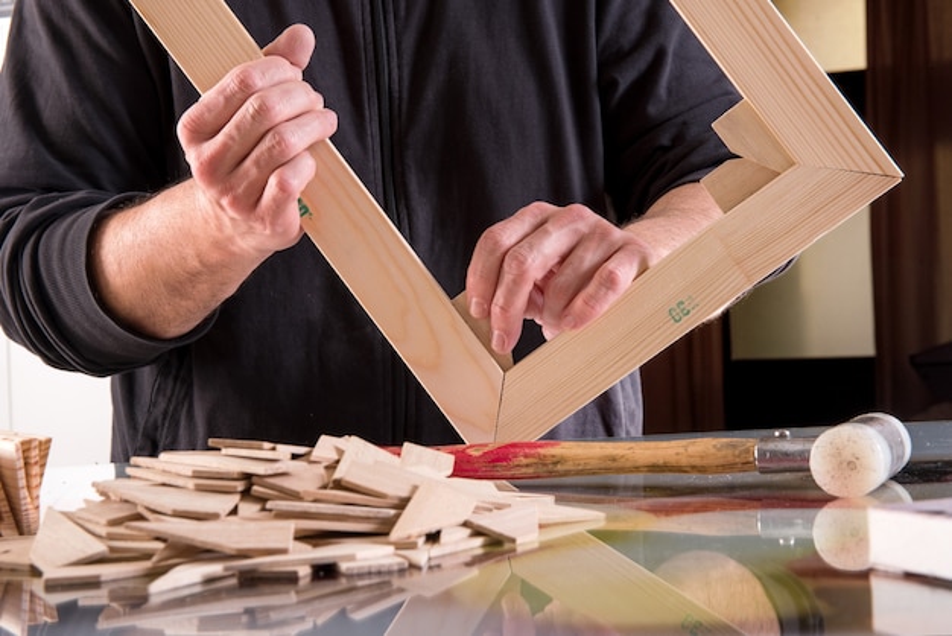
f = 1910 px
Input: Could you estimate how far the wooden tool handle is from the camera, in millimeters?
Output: Around 933 mm
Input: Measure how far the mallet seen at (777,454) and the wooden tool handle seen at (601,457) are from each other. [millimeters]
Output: Around 87 mm
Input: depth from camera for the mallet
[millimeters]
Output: Around 901 mm
